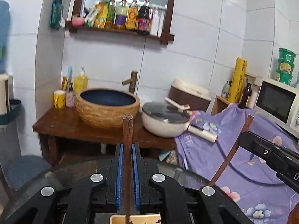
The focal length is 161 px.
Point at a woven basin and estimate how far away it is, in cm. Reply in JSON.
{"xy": [107, 110], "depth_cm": 78.2}
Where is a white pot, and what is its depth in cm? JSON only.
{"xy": [165, 120], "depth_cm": 80.0}
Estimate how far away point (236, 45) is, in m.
1.10
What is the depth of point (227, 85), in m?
1.16
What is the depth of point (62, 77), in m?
1.12
